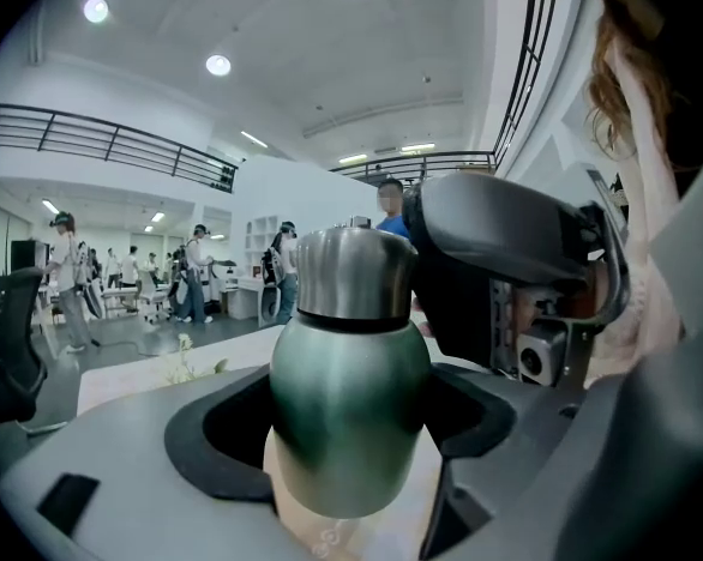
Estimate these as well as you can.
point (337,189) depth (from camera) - 263 cm.
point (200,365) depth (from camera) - 36 cm.
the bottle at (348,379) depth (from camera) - 11 cm.
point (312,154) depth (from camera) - 644 cm.
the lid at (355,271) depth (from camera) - 11 cm.
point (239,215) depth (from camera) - 357 cm.
